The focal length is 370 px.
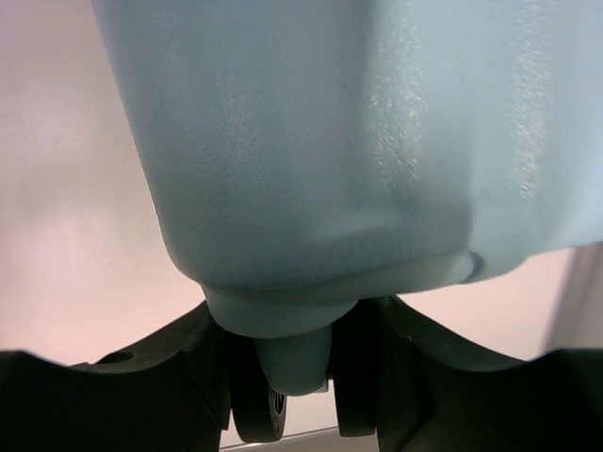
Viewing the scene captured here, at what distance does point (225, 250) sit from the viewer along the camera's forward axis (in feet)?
0.24

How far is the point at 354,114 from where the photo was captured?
63 millimetres

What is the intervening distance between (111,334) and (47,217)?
12.8 cm

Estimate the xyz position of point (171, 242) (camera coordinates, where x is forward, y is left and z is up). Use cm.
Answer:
(7.5, 2.8, -0.2)

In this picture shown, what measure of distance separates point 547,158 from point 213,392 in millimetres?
90

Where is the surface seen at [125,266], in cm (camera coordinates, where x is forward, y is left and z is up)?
(33.8, 16.8, -3.2)

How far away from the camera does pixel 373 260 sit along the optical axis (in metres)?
0.07

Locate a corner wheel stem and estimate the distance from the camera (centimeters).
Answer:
(291, 367), 10.2 centimeters

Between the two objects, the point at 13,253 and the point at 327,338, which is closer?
the point at 327,338

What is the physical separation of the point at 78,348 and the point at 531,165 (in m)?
0.41

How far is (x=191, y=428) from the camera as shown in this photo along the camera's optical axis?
75 mm

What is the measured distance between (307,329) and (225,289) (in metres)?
0.02

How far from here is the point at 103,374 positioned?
43mm

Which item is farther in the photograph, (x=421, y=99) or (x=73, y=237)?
(x=73, y=237)

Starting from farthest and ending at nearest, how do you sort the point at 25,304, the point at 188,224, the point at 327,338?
1. the point at 25,304
2. the point at 327,338
3. the point at 188,224

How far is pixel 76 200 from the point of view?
1.011 feet

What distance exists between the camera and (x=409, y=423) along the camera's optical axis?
74 mm

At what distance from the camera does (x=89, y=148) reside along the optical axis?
0.30 m
